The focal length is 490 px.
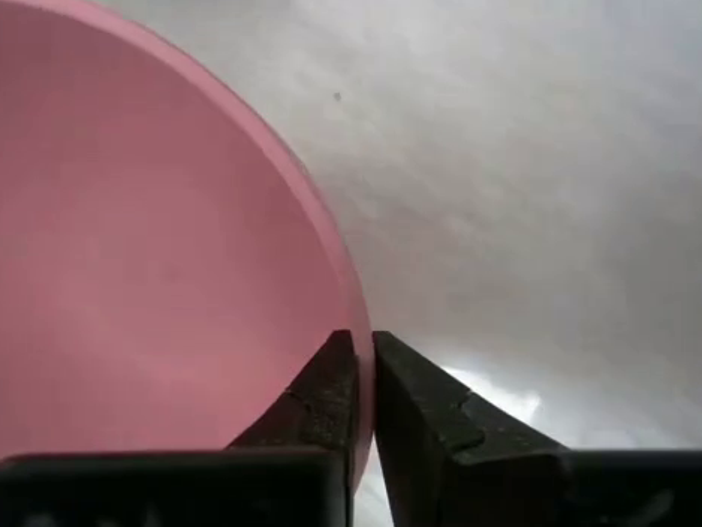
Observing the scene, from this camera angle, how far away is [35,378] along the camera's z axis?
5.24 inches

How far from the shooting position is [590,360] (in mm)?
148

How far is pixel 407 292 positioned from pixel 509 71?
3.05 inches

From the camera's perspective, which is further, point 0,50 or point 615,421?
point 615,421

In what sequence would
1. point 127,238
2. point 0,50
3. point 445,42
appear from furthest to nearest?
point 445,42, point 127,238, point 0,50

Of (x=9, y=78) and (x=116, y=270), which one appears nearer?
(x=9, y=78)

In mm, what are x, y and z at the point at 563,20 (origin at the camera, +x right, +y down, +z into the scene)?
(63, -73, 150)

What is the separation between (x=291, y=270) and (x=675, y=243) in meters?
0.108

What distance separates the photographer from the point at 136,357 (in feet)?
0.447

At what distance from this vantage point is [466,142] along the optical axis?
6.31 inches

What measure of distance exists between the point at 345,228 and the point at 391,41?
6.6cm

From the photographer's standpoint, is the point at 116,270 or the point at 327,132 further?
the point at 327,132

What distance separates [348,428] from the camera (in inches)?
2.53

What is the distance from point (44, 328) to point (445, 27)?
0.156 meters

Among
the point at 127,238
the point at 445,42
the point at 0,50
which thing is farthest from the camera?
the point at 445,42

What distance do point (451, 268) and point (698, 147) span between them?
74 mm

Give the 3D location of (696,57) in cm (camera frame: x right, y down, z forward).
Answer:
(9.4, -5.6, 13.8)

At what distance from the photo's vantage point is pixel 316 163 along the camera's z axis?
0.588 feet

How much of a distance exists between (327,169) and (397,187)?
0.028 meters

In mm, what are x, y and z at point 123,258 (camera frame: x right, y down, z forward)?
(-63, -1, 129)

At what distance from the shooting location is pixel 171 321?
133mm

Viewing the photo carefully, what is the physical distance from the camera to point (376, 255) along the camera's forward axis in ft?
0.562

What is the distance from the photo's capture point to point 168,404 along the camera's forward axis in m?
0.135
